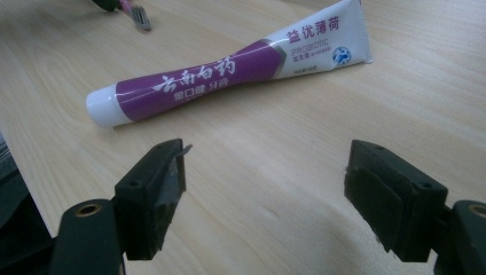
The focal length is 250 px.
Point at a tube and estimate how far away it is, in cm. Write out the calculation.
Location: (229, 73)
Endpoints: (86, 99), (366, 29)
Apparent size = sqrt((366 - 86)**2 + (99 - 29)**2) = 289 px
Real size ~ 19.6 cm
Depth = focal length * real size / apparent size = 250 * 19.6 / 289 = 17.0 cm
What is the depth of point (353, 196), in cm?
9.4
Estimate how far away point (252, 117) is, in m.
0.172
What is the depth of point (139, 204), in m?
0.064
